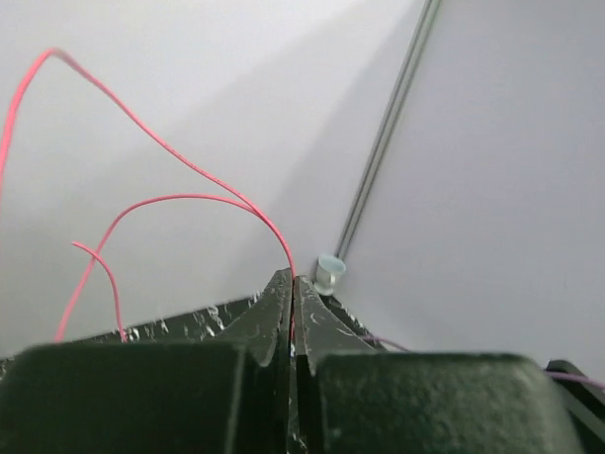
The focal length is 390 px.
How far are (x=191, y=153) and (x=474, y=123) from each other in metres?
0.621

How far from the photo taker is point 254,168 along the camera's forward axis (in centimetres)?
86.2

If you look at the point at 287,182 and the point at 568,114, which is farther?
the point at 287,182

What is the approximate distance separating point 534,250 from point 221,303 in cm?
75.7

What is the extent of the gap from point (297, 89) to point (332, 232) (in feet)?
1.570

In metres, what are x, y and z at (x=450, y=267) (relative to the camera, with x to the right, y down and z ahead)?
(0.364, 0.100, 0.947)

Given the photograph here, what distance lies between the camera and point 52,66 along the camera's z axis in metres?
0.546

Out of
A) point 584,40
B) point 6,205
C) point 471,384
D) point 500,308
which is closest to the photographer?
point 471,384

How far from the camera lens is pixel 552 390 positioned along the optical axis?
0.105 ft

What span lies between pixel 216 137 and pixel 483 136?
1.906ft

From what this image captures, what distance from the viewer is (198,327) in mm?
943

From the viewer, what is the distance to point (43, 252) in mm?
680

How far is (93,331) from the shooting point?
2.755 feet

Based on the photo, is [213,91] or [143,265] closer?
[213,91]

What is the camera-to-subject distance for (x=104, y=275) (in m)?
0.779

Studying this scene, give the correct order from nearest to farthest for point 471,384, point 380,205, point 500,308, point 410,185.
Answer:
point 471,384 → point 500,308 → point 410,185 → point 380,205

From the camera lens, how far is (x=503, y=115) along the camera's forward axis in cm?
81.4

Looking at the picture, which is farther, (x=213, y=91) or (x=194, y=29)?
(x=213, y=91)

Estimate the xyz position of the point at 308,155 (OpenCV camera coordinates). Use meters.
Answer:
(0.016, -0.173, 0.938)

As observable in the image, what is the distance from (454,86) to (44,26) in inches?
31.38

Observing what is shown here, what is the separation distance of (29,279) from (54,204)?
0.527ft

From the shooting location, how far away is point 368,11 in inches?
32.41

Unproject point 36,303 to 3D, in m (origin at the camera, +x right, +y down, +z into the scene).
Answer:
(-0.508, 0.145, 0.724)
